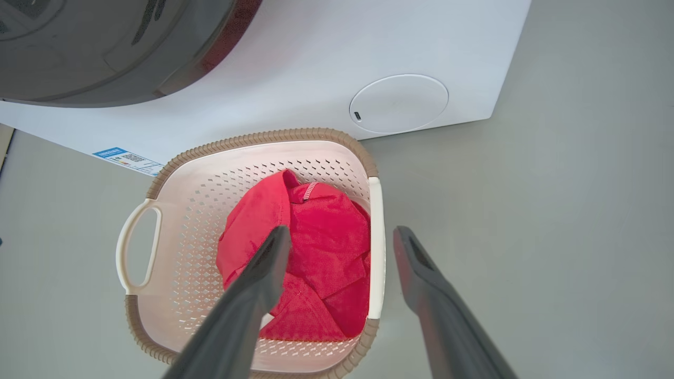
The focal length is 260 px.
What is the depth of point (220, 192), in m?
0.35
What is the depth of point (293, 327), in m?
0.29
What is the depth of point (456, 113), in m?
0.29
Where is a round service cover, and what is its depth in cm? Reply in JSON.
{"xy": [398, 102], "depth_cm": 26.0}
